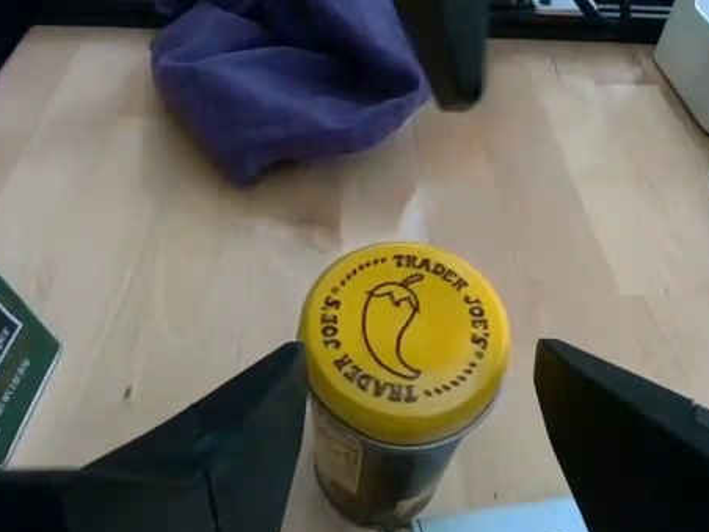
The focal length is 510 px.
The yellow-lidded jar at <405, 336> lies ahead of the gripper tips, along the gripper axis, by 7 millimetres.
